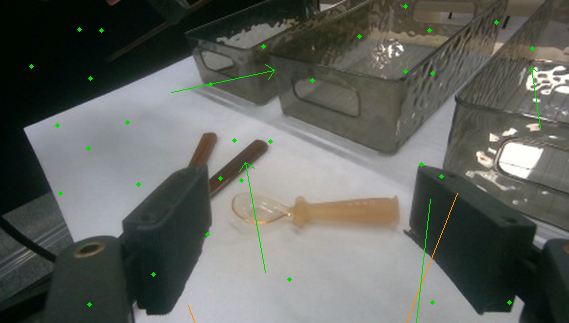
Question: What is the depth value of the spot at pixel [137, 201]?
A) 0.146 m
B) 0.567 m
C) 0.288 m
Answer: C

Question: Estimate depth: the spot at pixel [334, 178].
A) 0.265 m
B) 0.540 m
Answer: A

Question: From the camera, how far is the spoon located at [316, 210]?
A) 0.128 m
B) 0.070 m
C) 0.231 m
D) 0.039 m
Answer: C

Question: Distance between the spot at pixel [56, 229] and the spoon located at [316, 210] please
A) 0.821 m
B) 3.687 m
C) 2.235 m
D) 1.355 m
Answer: D

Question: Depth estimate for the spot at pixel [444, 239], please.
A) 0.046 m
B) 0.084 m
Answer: B

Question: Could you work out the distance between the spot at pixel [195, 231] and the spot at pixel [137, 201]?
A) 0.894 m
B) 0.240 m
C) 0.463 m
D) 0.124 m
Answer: B

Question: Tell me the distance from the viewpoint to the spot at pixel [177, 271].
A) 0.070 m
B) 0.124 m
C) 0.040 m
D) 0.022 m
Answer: A

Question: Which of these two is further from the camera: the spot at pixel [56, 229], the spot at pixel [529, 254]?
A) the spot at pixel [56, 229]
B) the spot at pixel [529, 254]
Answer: A

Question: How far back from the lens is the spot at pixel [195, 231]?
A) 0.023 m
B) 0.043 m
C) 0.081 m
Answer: C

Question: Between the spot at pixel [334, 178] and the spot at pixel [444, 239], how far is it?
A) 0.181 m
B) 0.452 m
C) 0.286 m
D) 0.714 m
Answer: A

